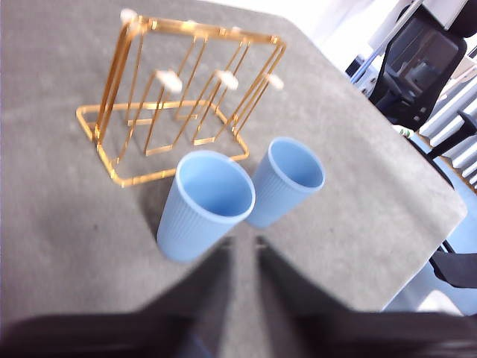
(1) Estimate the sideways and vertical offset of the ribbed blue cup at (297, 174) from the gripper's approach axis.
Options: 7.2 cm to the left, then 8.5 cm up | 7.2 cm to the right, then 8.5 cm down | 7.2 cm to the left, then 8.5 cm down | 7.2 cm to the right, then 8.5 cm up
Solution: 7.2 cm to the right, then 8.5 cm down
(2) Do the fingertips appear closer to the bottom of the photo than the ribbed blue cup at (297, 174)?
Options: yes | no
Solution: yes
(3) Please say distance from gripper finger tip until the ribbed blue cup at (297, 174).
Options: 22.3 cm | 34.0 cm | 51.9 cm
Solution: 34.0 cm
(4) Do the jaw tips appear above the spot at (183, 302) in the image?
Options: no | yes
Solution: yes
